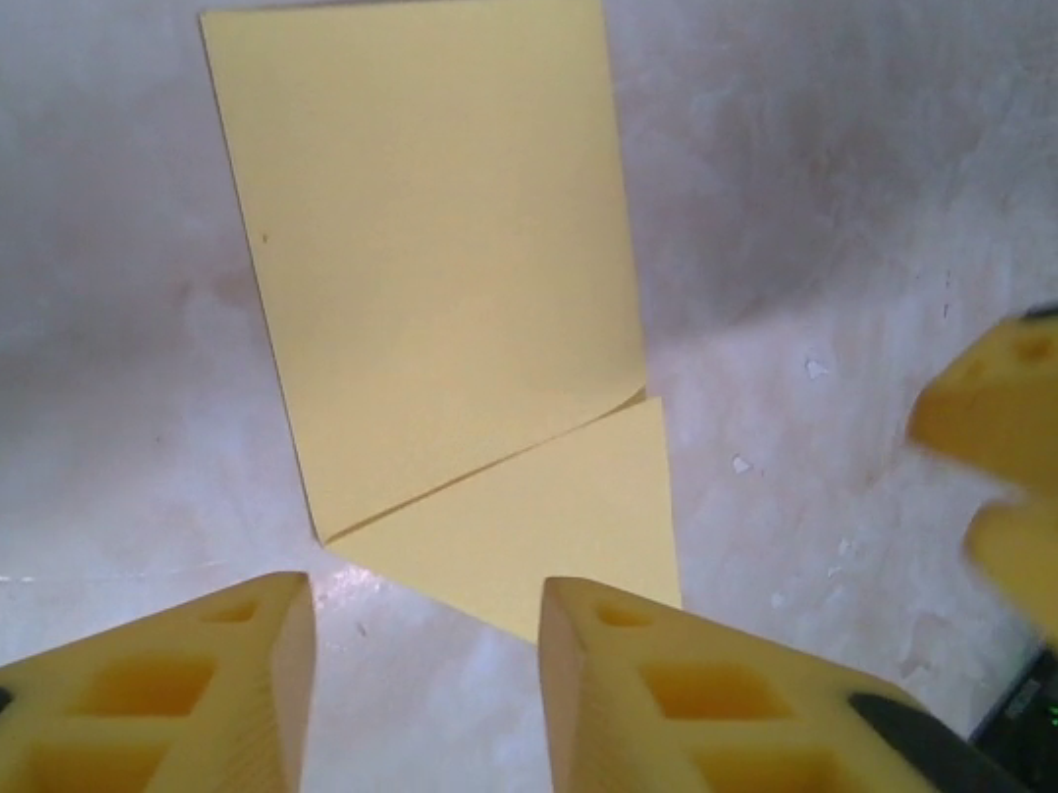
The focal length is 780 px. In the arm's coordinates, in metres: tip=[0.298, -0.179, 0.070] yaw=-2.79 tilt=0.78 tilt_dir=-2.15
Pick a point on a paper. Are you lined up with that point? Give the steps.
Paper: at (423, 148)
Spot straight below the gripper: (229, 517)
Error right in the picture ≈ 0.041 m
Error up in the picture ≈ 0.071 m
Picture right, in the arm's axes = (cos(yaw), sin(yaw)) = (cos(-2.79), sin(-2.79)) = (-0.939, -0.344)
Picture up, in the arm's axes = (-sin(yaw), cos(yaw)) = (0.344, -0.939)
Move = error right * picture right + error up * picture up = 0.041 * (-0.939, -0.344) + 0.071 * (0.344, -0.939) = (-0.014, -0.081) m
New position = tip + move = (0.298, -0.179) + (-0.014, -0.081) = (0.284, -0.260) m
Length of the move = sqrt((-0.014)^2 + (-0.081)^2) = 0.082 m
Lined up (within 0.02 m)? 0.082 >= 0.02, so no
